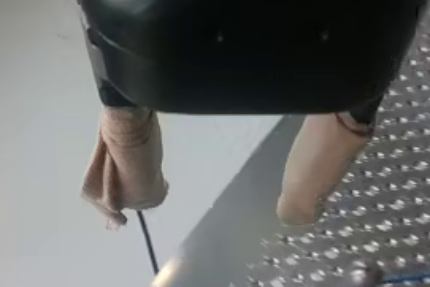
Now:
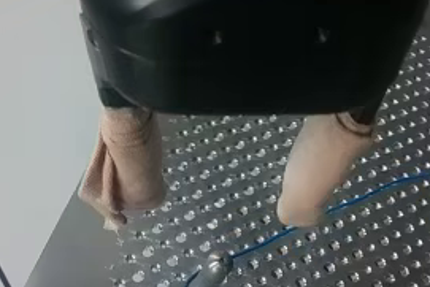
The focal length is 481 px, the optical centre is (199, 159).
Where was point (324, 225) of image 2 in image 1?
out of view
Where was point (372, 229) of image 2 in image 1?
out of view
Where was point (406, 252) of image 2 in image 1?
out of view
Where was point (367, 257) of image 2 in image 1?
out of view
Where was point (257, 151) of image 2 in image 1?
out of view
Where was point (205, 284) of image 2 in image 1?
out of view
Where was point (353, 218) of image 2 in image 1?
out of view
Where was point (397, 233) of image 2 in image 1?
out of view
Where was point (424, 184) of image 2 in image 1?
out of view
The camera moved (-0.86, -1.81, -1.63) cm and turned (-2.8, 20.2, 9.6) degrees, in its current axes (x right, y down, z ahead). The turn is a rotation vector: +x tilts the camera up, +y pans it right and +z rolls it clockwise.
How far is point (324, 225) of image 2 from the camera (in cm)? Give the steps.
Match in image 1: out of view, so can't triangulate
Depth by eye: about 40.5 cm
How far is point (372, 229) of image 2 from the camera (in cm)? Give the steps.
Match in image 1: out of view, so can't triangulate
Depth by eye: about 41.0 cm
